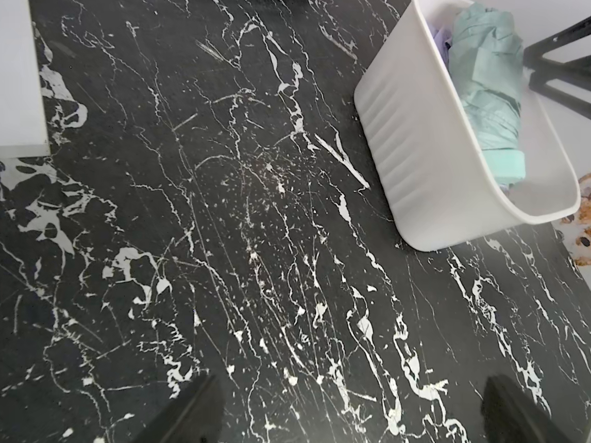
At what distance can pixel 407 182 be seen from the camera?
33.2 centimetres

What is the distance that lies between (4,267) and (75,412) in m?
0.09

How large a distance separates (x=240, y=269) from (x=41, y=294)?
4.65 inches

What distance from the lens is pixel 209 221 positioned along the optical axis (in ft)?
0.96

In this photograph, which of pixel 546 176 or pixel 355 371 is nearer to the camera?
pixel 355 371

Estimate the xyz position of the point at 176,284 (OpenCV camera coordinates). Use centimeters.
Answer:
(-8.1, 4.1, 26.8)

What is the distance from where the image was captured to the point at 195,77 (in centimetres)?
33.0

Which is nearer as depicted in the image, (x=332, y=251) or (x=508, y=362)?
(x=332, y=251)

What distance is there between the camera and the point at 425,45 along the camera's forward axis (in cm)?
28.2

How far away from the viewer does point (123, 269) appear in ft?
0.85

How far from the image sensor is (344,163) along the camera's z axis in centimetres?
36.9

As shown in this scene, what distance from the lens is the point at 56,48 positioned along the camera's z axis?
0.952 ft

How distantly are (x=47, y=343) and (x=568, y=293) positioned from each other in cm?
60.1

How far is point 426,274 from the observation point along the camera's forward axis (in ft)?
1.19

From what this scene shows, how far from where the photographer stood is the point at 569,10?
17.57 inches

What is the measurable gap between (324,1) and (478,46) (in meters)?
0.24

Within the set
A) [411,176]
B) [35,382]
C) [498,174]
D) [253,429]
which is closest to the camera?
[35,382]

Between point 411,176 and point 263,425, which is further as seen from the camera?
point 411,176

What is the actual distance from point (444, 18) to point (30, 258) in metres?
0.39

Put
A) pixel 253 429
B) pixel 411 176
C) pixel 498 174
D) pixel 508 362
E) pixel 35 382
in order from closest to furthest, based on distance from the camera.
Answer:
pixel 35 382 < pixel 253 429 < pixel 498 174 < pixel 411 176 < pixel 508 362

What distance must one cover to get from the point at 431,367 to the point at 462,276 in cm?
11.4

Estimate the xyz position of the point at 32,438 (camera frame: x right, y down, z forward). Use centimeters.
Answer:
(-13.5, 10.6, 21.8)

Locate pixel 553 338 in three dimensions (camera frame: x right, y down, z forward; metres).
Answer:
(0.344, 0.147, 0.418)
